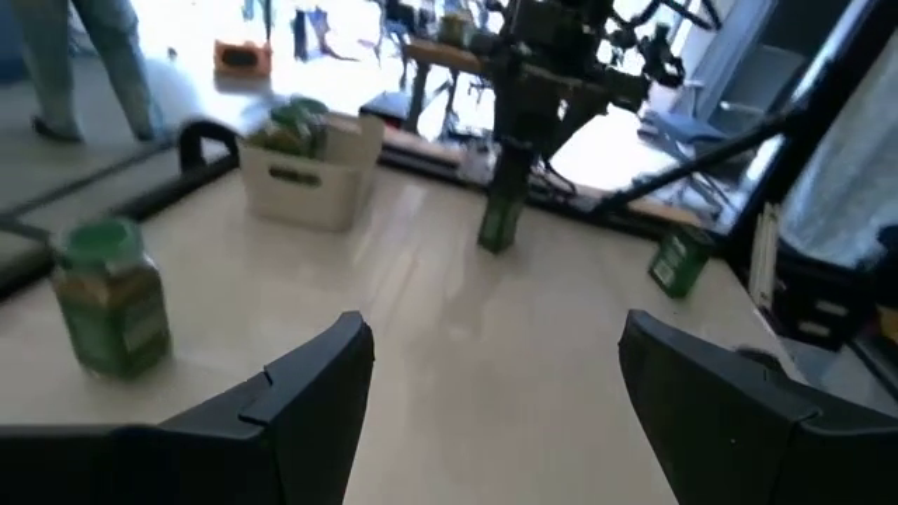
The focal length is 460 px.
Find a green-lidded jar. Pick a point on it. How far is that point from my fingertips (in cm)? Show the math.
Where the fingertips would meet: at (495, 336), depth: about 11.0 cm
Green-lidded jar: at (107, 281), depth: about 27.2 cm
Ahead = object depth - fingertip depth = 27.2 - 11.0 = 16.2 cm
Right of the fingertips: about -21.9 cm
Down from the fingertips: about -0.5 cm
Total distance = sqrt(ahead^2 + right^2 + down^2) = sqrt(16.2^2 + (-21.9)^2 + (-0.5)^2) = 27.2 cm
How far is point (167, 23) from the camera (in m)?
2.99
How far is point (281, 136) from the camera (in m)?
0.52
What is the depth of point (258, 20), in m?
2.96
